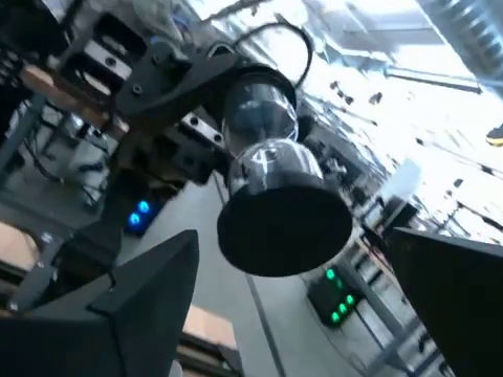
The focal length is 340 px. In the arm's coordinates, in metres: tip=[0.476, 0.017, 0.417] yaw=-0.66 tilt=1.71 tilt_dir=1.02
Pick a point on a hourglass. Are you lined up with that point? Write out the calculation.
Hourglass: at (269, 167)
Where the gripper would land, going straight down: (298, 245)
Error right in the picture: about -0.022 m
Error up in the picture: about 0.010 m
Picture right, in the arm's axes = (cos(yaw), sin(yaw)) = (cos(-0.66), sin(-0.66)) = (0.790, -0.613)
Picture up, in the arm's axes = (-sin(yaw), cos(yaw)) = (0.613, 0.790)
Move = error right * picture right + error up * picture up = -0.022 * (0.790, -0.613) + 0.010 * (0.613, 0.790) = (-0.011, 0.021) m
Goal = tip + move = (0.476, 0.017) + (-0.011, 0.021) = (0.465, 0.038) m
Length of the move = sqrt((-0.011)^2 + 0.021^2) = 0.024 m
Lined up (within 0.02 m)? 0.024 >= 0.02, so no
